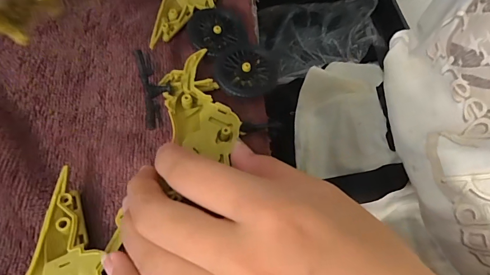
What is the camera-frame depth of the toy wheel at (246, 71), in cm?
20.9
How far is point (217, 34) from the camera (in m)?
0.221
